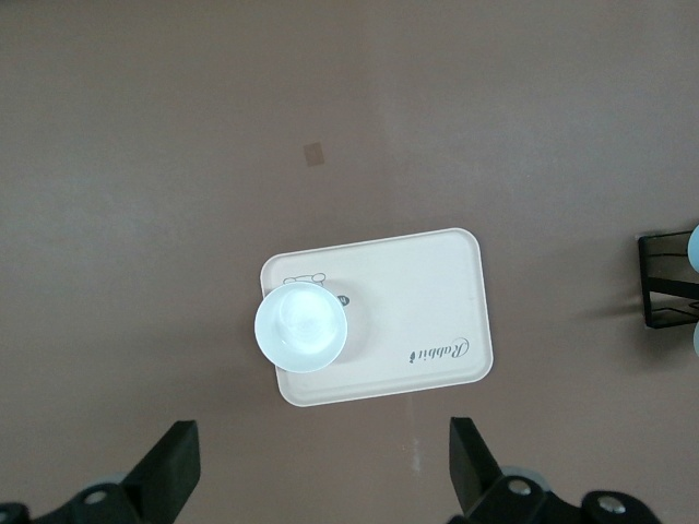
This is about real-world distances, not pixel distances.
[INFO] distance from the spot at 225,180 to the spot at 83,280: 250 millimetres.
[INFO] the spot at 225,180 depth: 585 millimetres.
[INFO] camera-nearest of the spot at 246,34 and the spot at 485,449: The spot at 485,449.
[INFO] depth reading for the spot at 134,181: 587 millimetres.
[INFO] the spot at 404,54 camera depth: 569 millimetres.
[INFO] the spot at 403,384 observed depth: 606 millimetres.
